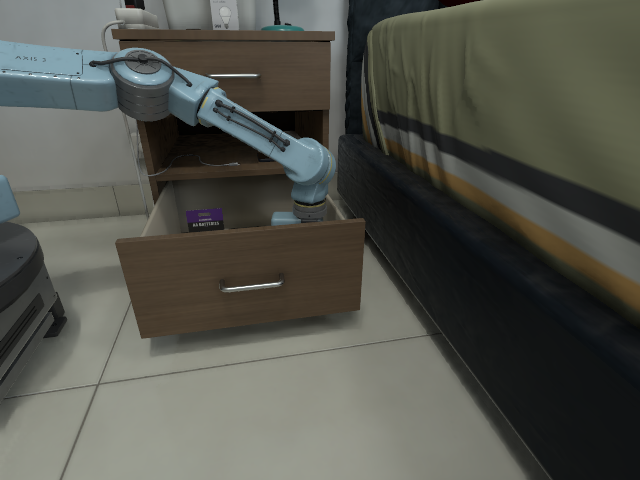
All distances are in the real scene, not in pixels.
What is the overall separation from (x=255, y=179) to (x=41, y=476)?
760mm

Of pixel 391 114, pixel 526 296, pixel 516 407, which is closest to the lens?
pixel 526 296

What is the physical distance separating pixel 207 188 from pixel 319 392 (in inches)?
24.93

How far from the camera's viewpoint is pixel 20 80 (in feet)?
1.851

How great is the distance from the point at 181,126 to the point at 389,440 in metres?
1.157

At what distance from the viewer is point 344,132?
56.99 inches

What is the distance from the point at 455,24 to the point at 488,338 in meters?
0.578

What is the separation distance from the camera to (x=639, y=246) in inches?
15.75

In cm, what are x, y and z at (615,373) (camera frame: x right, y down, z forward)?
(30.2, 13.6, 38.4)

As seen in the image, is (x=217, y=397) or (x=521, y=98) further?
(x=217, y=397)

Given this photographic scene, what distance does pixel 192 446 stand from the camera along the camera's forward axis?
0.593 metres

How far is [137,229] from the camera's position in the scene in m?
1.305

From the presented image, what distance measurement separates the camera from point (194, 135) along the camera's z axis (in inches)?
51.31

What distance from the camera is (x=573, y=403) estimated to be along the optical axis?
43.9cm

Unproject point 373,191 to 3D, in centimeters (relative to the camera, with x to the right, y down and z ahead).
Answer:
(14.9, -13.6, 105.1)

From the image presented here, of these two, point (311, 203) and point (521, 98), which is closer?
point (521, 98)

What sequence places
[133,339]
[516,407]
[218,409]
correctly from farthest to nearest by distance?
[133,339]
[218,409]
[516,407]

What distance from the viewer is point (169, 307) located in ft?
2.293

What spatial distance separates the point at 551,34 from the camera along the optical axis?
0.498 meters

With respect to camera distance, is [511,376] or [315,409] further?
[315,409]

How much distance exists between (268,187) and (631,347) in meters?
0.873

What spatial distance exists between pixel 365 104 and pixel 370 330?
2.407ft

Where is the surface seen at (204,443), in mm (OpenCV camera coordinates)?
(-184, 323, 598)
